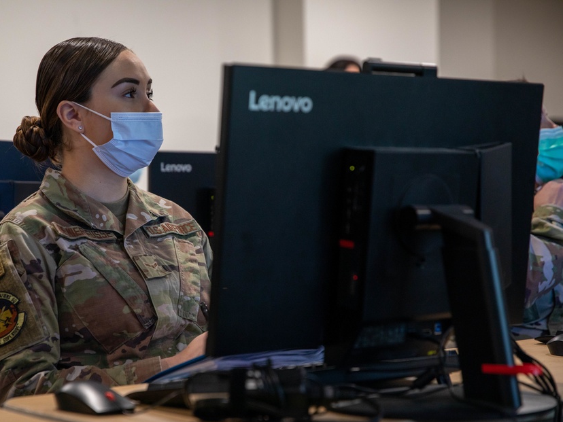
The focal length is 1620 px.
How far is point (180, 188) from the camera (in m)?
3.71
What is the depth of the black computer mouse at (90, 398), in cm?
197.1
